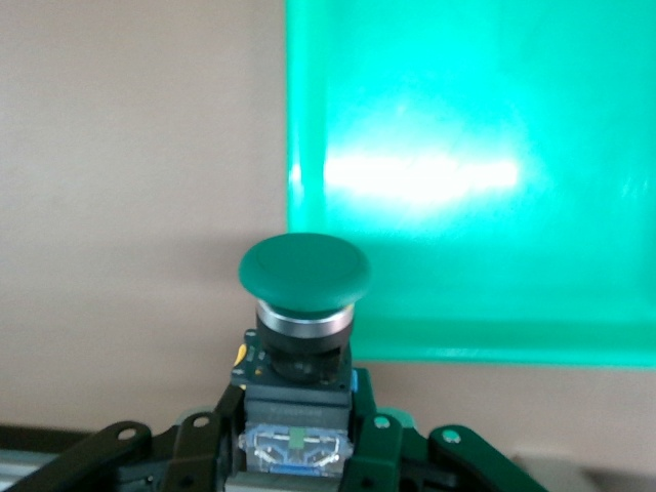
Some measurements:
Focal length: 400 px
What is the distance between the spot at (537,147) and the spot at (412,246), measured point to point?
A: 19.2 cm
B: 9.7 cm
B

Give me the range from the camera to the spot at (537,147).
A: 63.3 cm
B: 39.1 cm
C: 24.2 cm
C

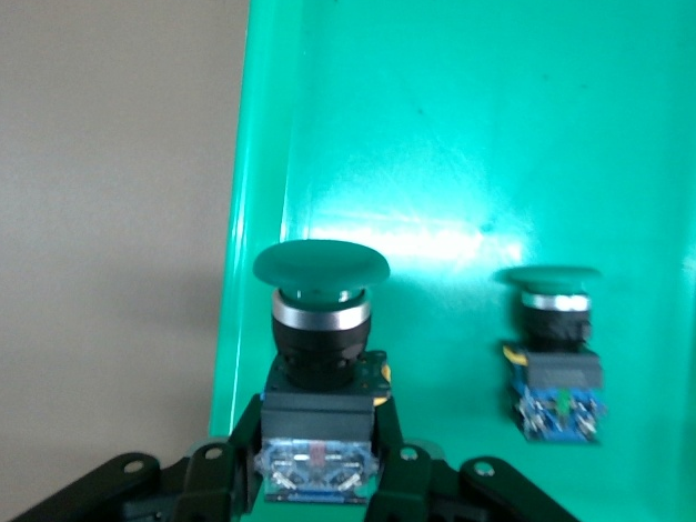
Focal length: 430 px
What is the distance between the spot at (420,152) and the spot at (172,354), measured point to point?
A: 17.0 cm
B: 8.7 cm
A

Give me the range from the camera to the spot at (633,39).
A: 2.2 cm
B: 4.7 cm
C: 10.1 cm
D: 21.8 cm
D

